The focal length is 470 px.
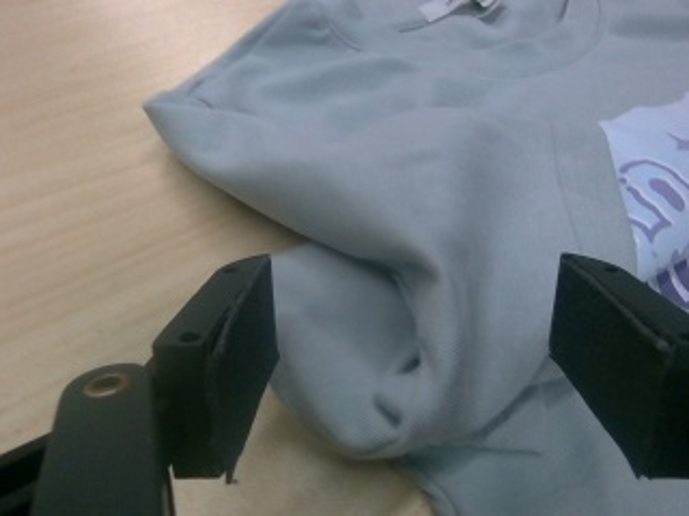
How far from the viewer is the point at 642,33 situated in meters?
0.225

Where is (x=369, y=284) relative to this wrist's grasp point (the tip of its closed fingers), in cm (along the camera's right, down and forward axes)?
(-0.9, 0.0, 1.2)

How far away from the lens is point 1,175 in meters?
0.164

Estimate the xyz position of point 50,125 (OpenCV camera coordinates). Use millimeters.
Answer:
(-108, -49, 178)

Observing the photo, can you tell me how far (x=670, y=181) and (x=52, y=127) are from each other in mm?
224

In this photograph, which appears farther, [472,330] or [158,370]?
[472,330]

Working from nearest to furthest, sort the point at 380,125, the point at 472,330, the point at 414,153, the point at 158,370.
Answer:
the point at 158,370 < the point at 472,330 < the point at 414,153 < the point at 380,125

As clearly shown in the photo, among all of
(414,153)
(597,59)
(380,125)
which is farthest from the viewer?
(597,59)

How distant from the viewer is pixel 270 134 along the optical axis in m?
0.157

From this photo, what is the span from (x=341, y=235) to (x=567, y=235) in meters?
0.066

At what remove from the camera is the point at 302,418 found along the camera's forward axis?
106 mm

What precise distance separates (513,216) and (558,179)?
31mm

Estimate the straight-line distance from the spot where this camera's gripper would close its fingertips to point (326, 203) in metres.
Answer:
0.032

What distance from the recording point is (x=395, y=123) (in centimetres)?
15.2

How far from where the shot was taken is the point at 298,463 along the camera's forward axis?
119 mm

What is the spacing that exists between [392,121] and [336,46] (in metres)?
0.074

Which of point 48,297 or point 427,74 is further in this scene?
point 427,74

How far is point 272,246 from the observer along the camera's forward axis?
0.154 metres

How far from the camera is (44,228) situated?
0.502ft

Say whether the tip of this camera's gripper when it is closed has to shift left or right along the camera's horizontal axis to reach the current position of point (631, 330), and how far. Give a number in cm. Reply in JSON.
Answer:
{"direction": "right", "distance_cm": 3.1}

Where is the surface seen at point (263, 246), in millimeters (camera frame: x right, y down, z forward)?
(-26, -4, 154)

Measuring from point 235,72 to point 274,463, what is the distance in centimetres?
14.8

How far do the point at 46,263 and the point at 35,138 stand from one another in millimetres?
57

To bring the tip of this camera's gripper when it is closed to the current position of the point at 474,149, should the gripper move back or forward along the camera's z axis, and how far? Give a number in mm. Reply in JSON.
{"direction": "forward", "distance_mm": 26}

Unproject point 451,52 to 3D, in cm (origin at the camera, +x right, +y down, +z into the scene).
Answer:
(4.9, -9.4, 21.2)

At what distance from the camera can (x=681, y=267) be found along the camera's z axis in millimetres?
156
